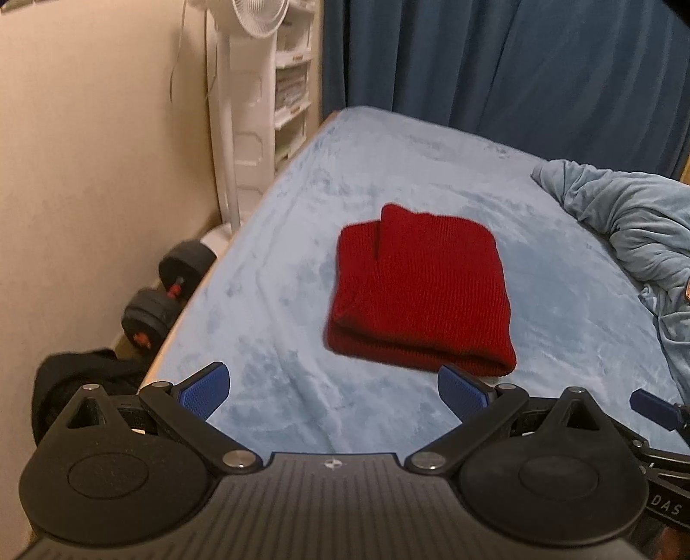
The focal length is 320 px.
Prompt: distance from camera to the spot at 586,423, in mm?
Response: approx. 70 mm

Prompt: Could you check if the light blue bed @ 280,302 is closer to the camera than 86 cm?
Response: yep

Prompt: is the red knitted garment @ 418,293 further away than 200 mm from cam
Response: yep

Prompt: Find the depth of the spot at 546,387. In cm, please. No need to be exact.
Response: approx. 39 cm

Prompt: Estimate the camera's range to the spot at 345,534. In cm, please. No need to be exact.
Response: approx. 4 cm

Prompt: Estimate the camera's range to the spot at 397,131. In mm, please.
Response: approx. 1130 mm

